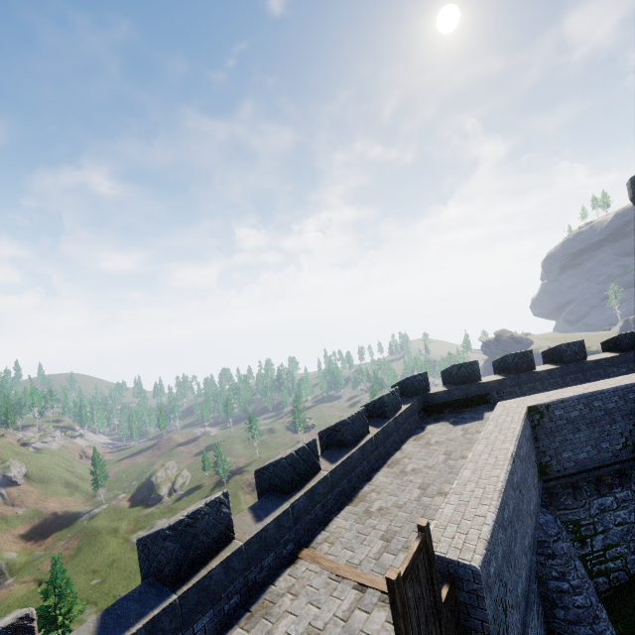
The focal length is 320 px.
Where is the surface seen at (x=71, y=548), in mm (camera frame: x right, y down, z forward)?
(-44763, 42050, 57875)

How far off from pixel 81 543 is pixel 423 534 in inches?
3167

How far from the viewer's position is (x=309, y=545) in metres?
7.38

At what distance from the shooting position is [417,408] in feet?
46.2

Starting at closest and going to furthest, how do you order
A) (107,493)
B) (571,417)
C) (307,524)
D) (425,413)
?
(307,524), (571,417), (425,413), (107,493)

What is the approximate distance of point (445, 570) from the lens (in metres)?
5.06

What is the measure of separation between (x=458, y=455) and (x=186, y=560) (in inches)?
336

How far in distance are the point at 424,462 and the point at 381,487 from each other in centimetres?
195

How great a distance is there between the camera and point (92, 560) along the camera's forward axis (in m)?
53.6

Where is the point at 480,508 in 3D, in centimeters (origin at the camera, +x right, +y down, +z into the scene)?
(312, 366, 608)

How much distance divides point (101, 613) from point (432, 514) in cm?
676

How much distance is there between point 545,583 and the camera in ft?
34.2

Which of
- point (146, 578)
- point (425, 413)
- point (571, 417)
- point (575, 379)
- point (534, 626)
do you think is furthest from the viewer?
point (575, 379)

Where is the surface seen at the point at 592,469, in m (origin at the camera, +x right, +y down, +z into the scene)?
(9.91, 5.48, 11.43)

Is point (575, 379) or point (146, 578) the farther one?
point (575, 379)

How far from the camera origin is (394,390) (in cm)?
1294

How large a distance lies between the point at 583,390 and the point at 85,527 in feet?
279

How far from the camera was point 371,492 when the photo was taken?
9172 millimetres

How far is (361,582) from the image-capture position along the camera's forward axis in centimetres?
601

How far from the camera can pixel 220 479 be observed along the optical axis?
249ft

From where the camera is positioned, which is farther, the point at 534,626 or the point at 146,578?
the point at 534,626

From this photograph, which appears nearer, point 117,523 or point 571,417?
point 571,417

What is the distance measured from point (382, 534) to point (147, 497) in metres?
83.2
